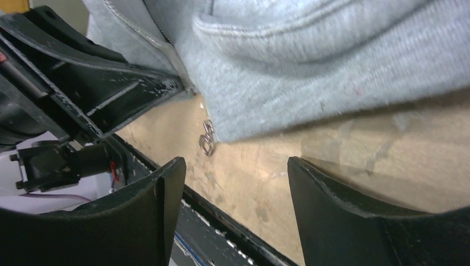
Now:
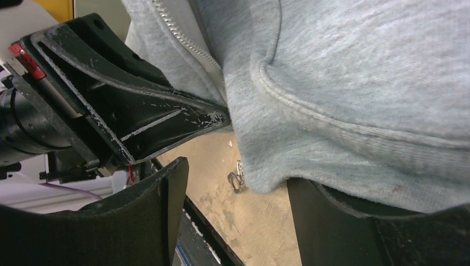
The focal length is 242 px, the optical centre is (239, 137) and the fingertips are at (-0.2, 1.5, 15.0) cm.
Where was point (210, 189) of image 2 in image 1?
[190, 157]
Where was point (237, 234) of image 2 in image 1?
[220, 190]
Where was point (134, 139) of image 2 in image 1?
[100, 116]
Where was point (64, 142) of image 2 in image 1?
[35, 128]
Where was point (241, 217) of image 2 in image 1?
[221, 172]
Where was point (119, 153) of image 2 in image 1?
[87, 127]
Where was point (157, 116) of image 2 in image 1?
[117, 90]
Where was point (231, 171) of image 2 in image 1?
[201, 134]
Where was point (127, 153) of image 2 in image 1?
[94, 127]
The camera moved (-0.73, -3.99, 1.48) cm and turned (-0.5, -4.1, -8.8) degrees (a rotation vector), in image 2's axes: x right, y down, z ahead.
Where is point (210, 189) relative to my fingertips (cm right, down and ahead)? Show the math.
Same point in image 1: (190, 157)
Lens distortion: small
Without the rotation = (190, 157) rotated by (0.5, 4.1, 8.8) degrees = (205, 148)
Disparity in y = 148 − 189 = -41 px
Pixels from centre = 148 − 137 = 11 px
Depth = (focal length × move down − pixels from centre × move ahead) / disparity = (242 × (-3.99) − 11 × 1.48) / (-41) = (-965.58 − 16.28) / (-41) = -981.86 / (-41) = 23.9 cm
Right of the camera = (x − centre x) × depth / focal length = (210 − 239) × 23.9 / 242 = -2.9 cm
Down from the camera = (y − centre y) × depth / focal length = (189 − 137) × 23.9 / 242 = 5.1 cm
From the fingertips = (right, down, depth) − fingertips = (-2.9, 5.1, 23.9) − (-0.2, 1.5, 15.0) = (-2.7, 3.6, 8.9) cm
Between the fingers? no
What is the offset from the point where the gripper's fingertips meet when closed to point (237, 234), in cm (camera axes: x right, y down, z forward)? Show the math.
Same point in image 1: (220, 190)
Lens distortion: small
Without the rotation = (220, 190) rotated by (0.5, 4.1, 8.8) degrees = (230, 185)
Disparity in y = 185 − 234 = -49 px
Pixels from centre = 185 − 137 = 48 px
Depth = (focal length × move down − pixels from centre × move ahead) / disparity = (242 × (-3.99) − 48 × 1.48) / (-49) = (-965.58 − 71.04) / (-49) = -1036.62 / (-49) = 21.2 cm
Right of the camera = (x − centre x) × depth / focal length = (237 − 239) × 21.2 / 242 = -0.2 cm
Down from the camera = (y − centre y) × depth / focal length = (234 − 137) × 21.2 / 242 = 8.5 cm
From the fingertips = (right, down, depth) − fingertips = (-0.2, 8.5, 21.2) − (-0.2, 1.5, 15.0) = (0.0, 7.0, 6.2) cm
Between the fingers? no
